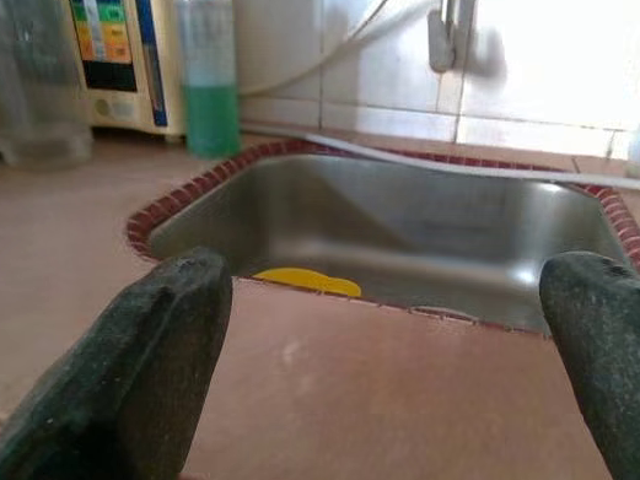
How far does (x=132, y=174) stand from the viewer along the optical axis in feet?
1.725

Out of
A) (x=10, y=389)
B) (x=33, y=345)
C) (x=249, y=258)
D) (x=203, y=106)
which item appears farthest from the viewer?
(x=249, y=258)

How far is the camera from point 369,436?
21.6 centimetres

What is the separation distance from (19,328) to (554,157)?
1.902 feet

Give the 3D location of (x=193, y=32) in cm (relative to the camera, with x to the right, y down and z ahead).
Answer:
(-13.0, -21.4, 51.4)

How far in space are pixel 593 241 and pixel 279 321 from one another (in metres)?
0.359

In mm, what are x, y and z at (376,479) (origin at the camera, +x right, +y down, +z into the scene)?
(22, 95, 197)

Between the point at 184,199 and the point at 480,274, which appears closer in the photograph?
the point at 184,199

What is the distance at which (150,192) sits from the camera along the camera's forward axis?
48.5 centimetres

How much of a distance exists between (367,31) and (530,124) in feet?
0.792

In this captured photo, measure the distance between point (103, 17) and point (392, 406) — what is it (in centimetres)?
52.4

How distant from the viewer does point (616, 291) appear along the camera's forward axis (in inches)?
2.97

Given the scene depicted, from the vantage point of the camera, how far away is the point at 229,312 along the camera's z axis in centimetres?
10.3

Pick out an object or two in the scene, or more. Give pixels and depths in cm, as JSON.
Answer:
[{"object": "sink", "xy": [421, 231], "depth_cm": 63.3}]

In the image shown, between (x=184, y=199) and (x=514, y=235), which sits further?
(x=514, y=235)

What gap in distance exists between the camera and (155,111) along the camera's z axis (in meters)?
0.575

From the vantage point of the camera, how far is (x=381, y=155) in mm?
606

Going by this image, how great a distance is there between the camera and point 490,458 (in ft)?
0.668
